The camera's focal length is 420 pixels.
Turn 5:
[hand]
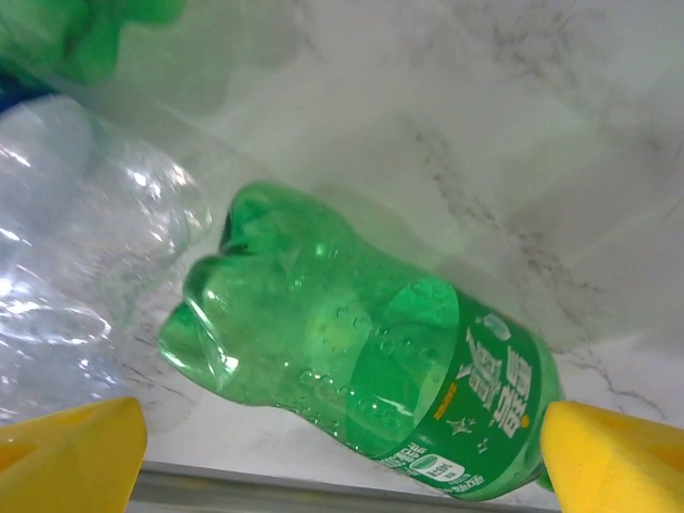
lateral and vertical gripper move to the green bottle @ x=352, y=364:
right: 0.2 centimeters and up: 0.0 centimeters
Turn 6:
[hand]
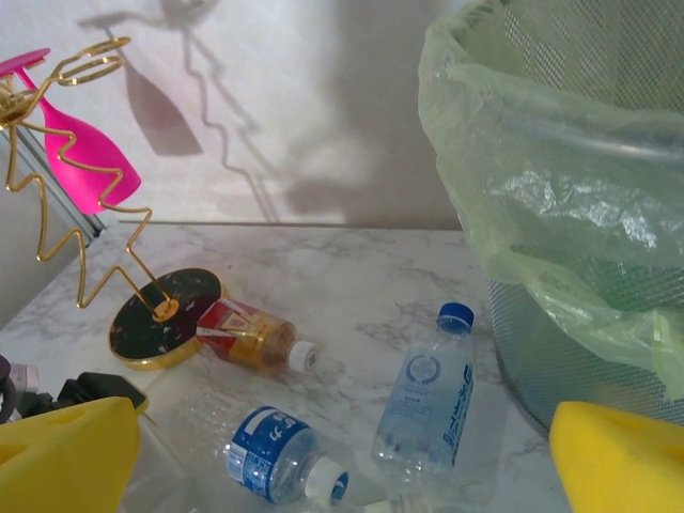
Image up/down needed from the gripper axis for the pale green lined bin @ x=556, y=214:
up
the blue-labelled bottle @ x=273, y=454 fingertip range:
25.2 centimeters
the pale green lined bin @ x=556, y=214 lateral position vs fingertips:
right: 7.2 centimeters
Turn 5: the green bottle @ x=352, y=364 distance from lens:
11.2 centimeters
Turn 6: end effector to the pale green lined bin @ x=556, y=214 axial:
6.7 centimeters
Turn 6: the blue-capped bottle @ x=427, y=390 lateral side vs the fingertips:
right
